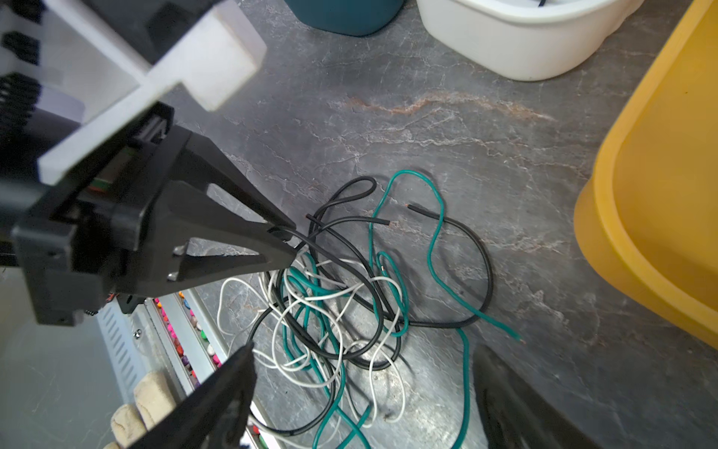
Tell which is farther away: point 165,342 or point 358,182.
point 165,342
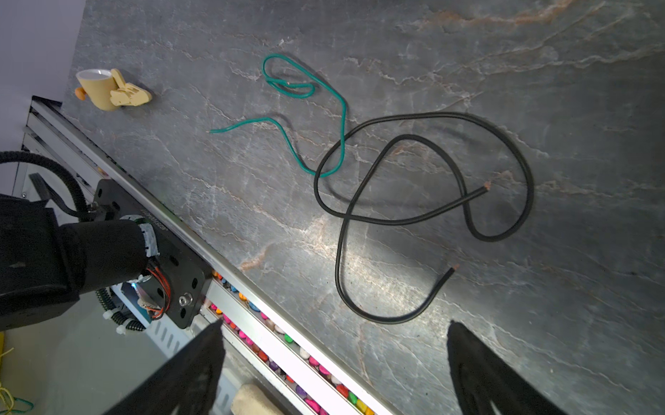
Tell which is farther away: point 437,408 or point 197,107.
point 197,107
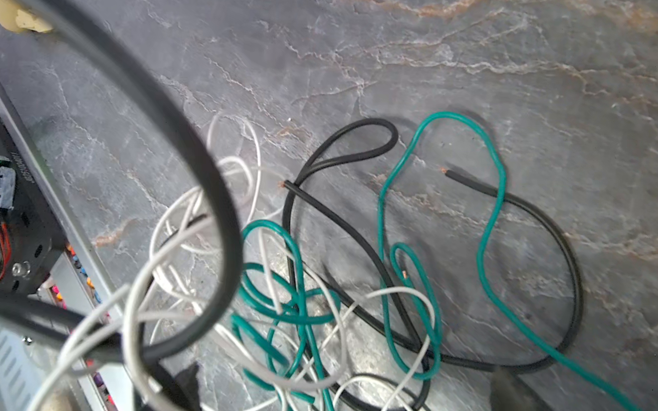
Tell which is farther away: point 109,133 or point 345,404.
point 109,133
